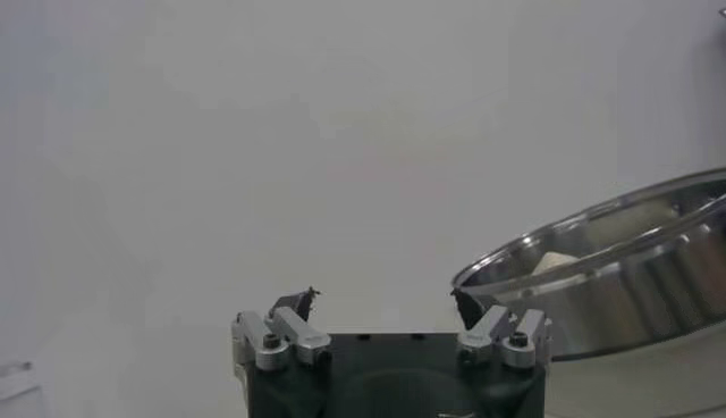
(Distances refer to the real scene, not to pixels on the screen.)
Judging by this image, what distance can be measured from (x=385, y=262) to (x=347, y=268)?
69 mm

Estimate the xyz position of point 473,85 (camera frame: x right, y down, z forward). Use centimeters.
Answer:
(21.4, -24.4, 73.0)

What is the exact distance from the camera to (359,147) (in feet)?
2.288

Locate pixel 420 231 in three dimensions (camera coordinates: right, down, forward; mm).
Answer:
(103, 38, 697)

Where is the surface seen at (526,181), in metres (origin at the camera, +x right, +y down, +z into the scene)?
(0.316, -0.057, 0.724)

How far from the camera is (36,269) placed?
59.4 centimetres

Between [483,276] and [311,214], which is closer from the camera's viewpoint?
[483,276]

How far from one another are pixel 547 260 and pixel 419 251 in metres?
0.271

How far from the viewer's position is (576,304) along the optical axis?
281 mm

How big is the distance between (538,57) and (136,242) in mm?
831

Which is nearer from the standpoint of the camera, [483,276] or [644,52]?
[483,276]

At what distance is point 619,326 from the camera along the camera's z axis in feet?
0.879

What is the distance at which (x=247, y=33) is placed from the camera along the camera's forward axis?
26.35 inches

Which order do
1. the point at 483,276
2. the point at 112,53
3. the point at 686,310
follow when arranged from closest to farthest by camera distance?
1. the point at 686,310
2. the point at 483,276
3. the point at 112,53

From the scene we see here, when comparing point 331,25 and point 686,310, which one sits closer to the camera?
point 686,310

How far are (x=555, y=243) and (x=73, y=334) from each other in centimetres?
75.8

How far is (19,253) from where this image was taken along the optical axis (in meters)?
0.591

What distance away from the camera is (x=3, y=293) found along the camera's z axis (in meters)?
0.584

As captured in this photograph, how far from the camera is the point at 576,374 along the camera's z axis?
28.8 cm

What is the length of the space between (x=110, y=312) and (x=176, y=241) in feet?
0.510

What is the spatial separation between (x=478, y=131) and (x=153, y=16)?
615mm

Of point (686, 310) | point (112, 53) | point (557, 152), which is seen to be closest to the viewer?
point (686, 310)

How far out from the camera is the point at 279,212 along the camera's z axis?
0.670 m
